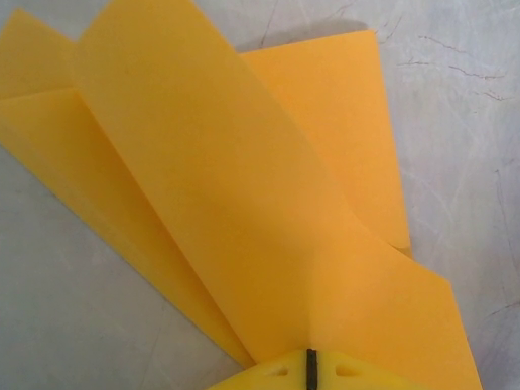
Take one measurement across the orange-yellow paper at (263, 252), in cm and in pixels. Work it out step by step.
Physical size: about 3.6 cm
Opposite edges: (214, 298), (338, 184)
Apparent size = sqrt((338 - 214)^2 + (298 - 184)^2) = 168 px
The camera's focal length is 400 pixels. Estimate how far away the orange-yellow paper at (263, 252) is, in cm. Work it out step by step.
Depth = focal length * physical size / apparent size = 400 * 3.6 / 168 = 8.6 cm
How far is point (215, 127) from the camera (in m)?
0.069
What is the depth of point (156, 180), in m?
0.067
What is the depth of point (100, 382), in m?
0.069
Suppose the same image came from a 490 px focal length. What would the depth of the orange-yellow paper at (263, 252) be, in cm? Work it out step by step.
Depth = focal length * physical size / apparent size = 490 * 3.6 / 168 = 10.5 cm
